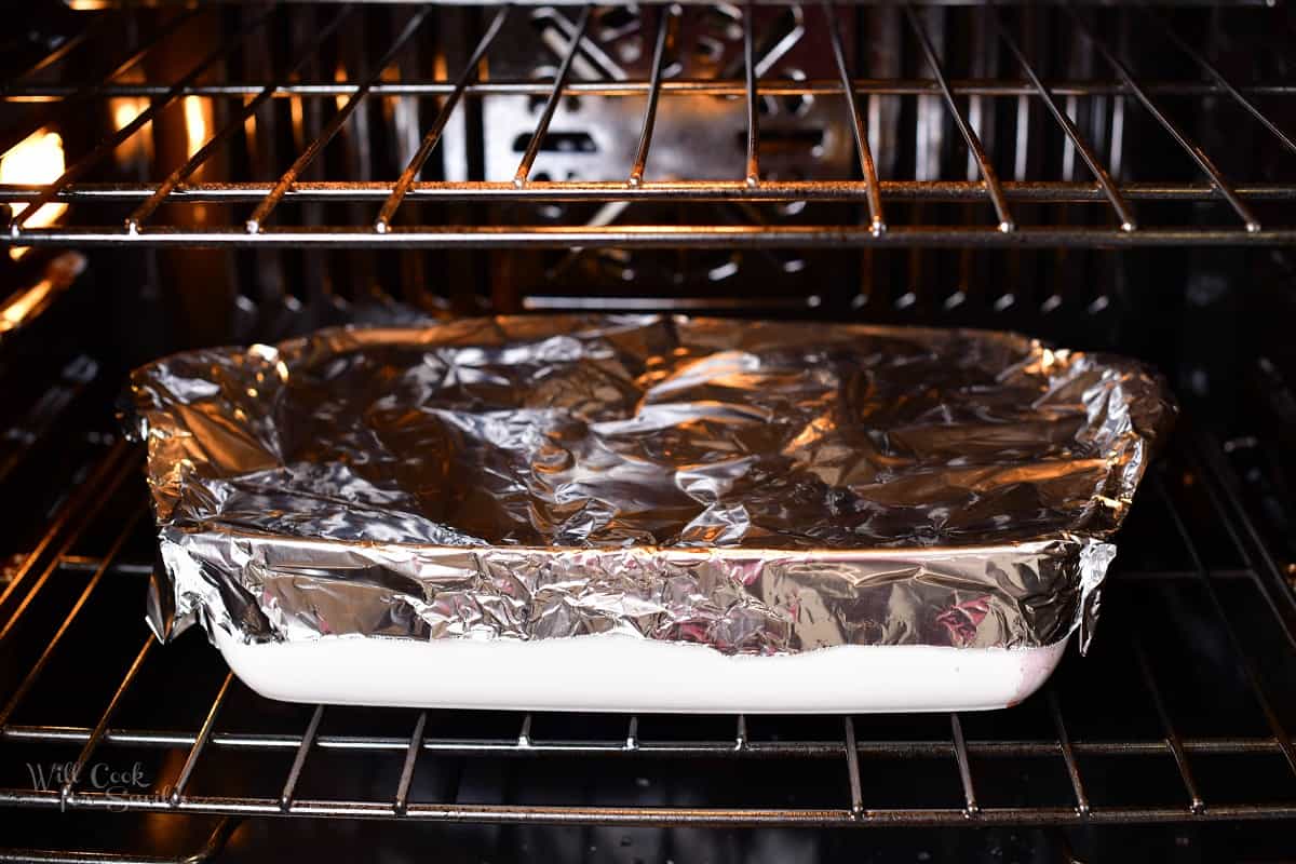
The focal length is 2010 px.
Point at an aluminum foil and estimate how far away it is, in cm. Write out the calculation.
Pixel: (643, 480)
Endpoints: (153, 487), (1141, 472)
Size in the image = √((1141 − 153)² + (487 − 472)²) = 988 px
Actual size ≈ 35.0 cm
Depth = focal length × actual size / size in the image = 2010 × 35.0 / 988 = 71.2 cm
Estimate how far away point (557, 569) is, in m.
0.64
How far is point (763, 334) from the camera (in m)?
0.82
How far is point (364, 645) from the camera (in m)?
0.65
